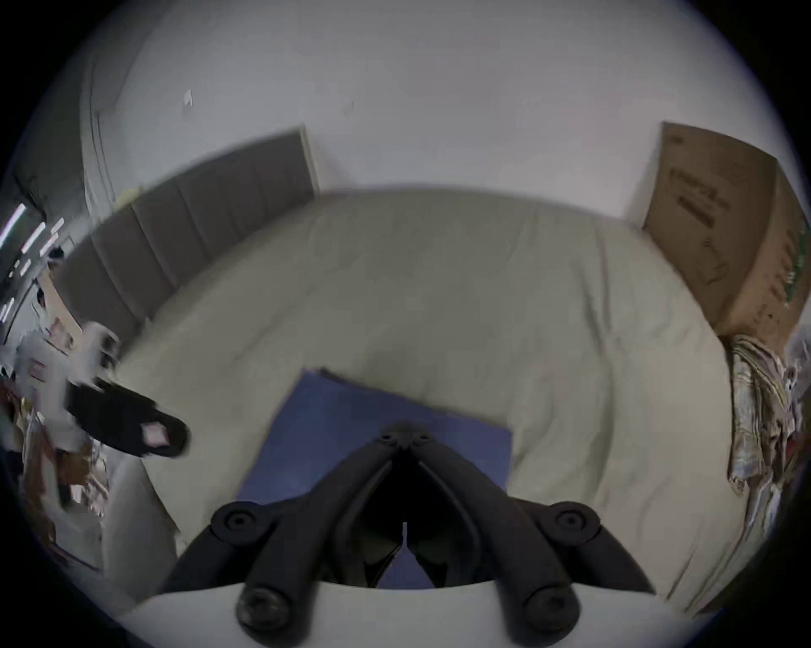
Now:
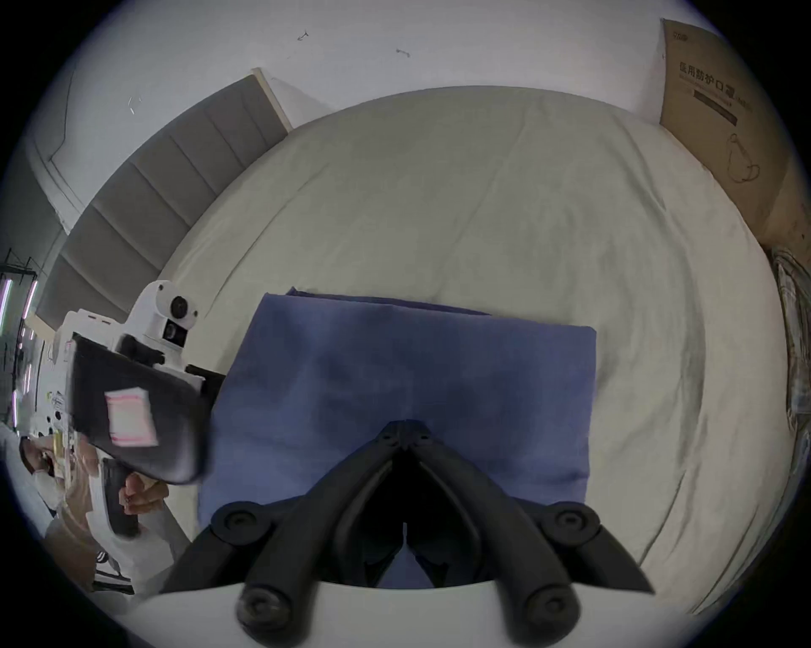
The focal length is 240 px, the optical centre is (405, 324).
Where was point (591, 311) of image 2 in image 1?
[521, 418]
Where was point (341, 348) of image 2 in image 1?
[363, 423]
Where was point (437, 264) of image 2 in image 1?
[428, 376]
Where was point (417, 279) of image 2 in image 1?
[413, 384]
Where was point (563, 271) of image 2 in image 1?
[508, 390]
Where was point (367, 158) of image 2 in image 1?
[386, 262]
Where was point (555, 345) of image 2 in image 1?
[490, 438]
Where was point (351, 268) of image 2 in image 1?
[369, 365]
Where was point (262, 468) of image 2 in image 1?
[296, 491]
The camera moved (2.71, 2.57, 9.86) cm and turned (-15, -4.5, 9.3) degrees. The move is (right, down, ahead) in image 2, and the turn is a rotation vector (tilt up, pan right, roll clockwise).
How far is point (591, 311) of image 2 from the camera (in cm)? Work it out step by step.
Same point in image 1: (521, 418)
Lens distortion: too large to triangulate
Depth by eye ≈ 12.5 cm
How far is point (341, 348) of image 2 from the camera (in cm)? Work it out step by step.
Same point in image 1: (363, 423)
Lens distortion: small
With the camera's turn undone = (363, 423) rotated by (15, 4.5, -9.3) degrees = (395, 358)
Shift in x = 395 − 341 = 54 px
Pixels from centre = 395 − 405 = -10 px
Depth = (focal length × move right − pixels from centre × move ahead) / shift = (240 × 2.71 − (-10) × 9.86) / 54 = (650.4 − (-98.6)) / 54 = 749 / 54 = 13.9 cm
